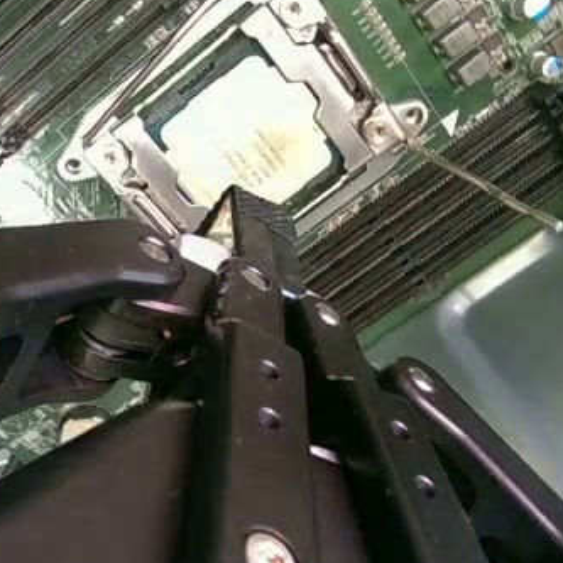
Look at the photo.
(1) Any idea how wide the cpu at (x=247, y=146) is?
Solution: 1.9 in.
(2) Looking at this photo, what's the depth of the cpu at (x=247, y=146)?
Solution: 8.2 in.
